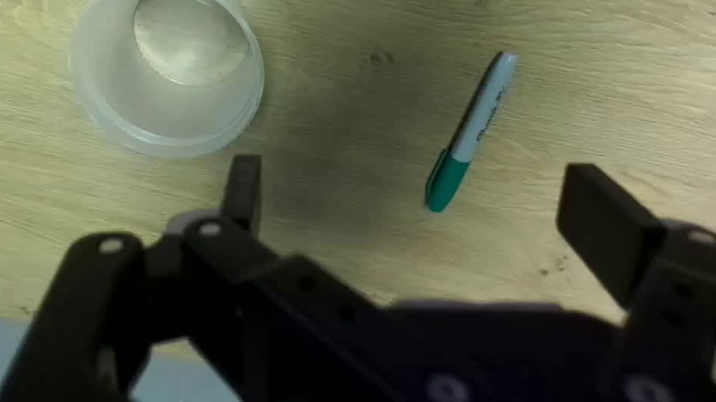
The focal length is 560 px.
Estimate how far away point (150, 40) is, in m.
0.410
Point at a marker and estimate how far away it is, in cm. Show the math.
Location: (454, 160)
Edge pixels: (430, 209), (508, 53)
Size in the image = √((508 - 430)² + (209 - 53)²) = 174 px
True size ≈ 13.6 cm
Depth = focal length × true size / size in the image = 560 × 13.6 / 174 = 43.8 cm
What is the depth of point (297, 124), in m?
0.439
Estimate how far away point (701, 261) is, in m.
0.109
